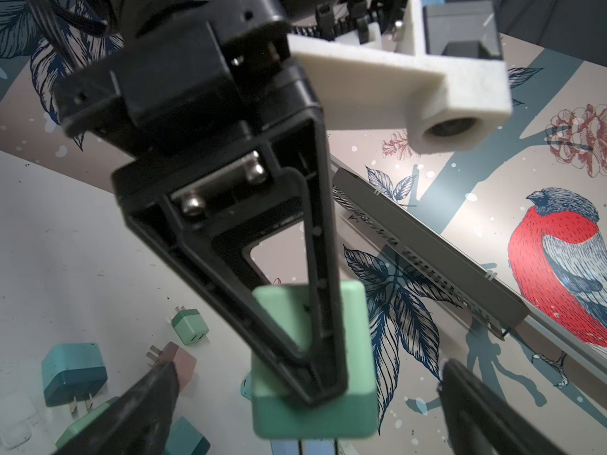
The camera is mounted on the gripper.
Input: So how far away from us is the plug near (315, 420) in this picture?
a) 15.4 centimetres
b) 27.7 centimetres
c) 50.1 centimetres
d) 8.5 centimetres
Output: d
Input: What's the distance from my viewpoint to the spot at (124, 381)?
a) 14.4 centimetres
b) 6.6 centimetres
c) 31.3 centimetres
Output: c
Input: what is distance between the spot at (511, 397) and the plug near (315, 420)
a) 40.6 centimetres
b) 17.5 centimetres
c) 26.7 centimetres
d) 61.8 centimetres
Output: d
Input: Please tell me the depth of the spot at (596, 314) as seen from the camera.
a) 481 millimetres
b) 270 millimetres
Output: a
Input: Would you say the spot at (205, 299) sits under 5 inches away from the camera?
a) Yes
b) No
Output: a
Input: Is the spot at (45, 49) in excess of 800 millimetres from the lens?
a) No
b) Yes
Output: a
